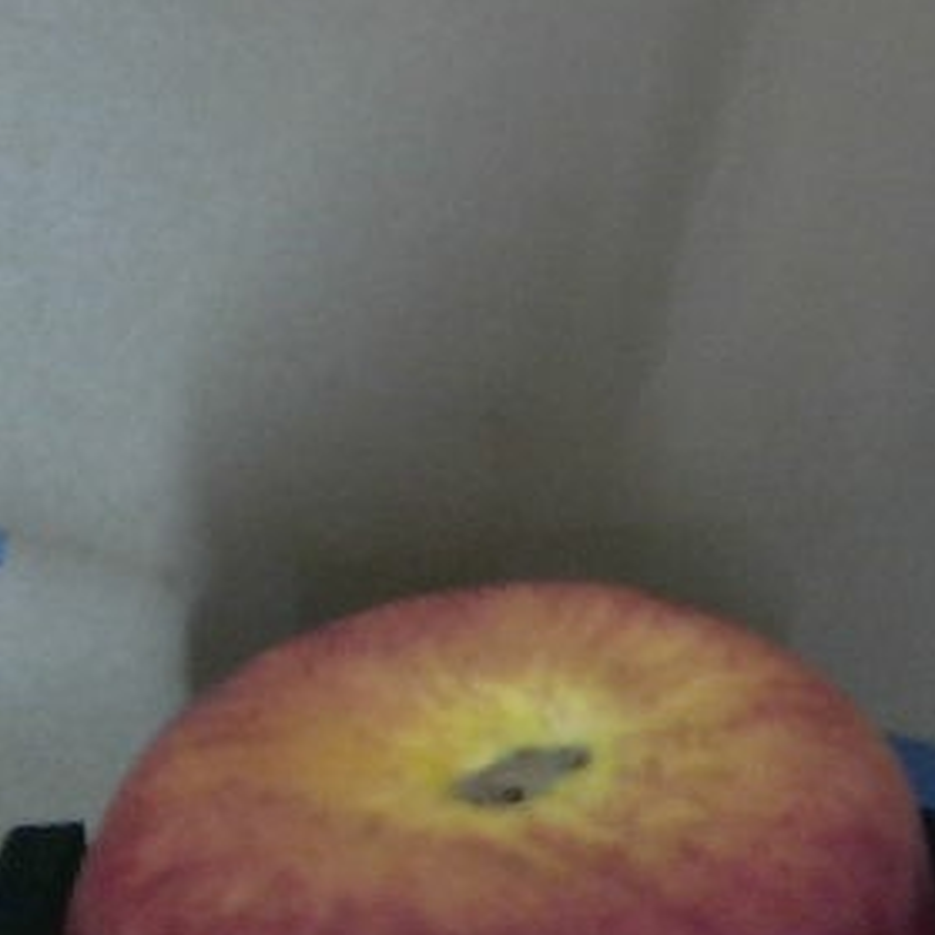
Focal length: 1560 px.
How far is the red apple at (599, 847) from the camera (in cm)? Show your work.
Actual size: about 6.4 cm
Edges: (95, 847), (923, 847)
Size in pixels = 923 - 95 = 828 px
Depth = focal length * actual size / size in pixels = 1560 * 6.4 / 828 = 12.1 cm
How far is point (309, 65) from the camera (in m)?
0.14
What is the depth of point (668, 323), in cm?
14.8
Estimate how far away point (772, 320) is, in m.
0.15
